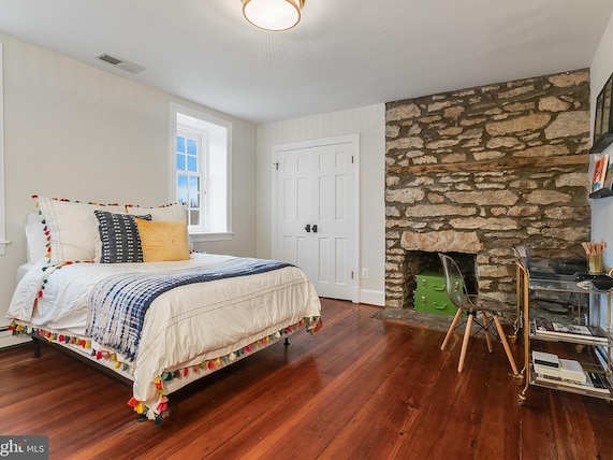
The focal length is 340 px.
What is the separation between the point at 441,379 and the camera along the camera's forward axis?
2.19m

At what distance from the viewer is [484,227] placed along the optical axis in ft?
11.4

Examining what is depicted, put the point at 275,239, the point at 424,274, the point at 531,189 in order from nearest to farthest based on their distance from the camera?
the point at 531,189 → the point at 424,274 → the point at 275,239

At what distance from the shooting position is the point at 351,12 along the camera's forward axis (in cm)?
224

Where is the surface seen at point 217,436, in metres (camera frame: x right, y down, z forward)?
(-0.43, 0.99, 1.64)

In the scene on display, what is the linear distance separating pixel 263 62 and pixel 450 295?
2.50m

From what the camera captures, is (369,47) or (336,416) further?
(369,47)

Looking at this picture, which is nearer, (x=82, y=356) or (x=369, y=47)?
(x=82, y=356)

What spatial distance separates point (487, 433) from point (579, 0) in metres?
2.61

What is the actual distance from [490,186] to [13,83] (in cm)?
430

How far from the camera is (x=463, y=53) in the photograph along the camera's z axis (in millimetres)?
2764

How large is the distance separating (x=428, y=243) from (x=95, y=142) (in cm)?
353

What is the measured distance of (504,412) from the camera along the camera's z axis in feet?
5.96

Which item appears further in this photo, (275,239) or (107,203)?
(275,239)

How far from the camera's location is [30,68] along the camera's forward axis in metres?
2.80

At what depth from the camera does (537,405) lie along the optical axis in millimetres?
1888

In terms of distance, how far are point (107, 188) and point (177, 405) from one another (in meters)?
2.29

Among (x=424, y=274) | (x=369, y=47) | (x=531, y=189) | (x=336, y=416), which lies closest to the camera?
(x=336, y=416)

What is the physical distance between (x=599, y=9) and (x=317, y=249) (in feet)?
11.4

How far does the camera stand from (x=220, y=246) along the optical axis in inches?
178

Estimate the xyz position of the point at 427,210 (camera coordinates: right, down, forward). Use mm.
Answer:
(1379, -226, 3774)

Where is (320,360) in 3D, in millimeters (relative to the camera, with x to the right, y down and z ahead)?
(109, 978, 2529)

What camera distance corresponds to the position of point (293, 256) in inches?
189
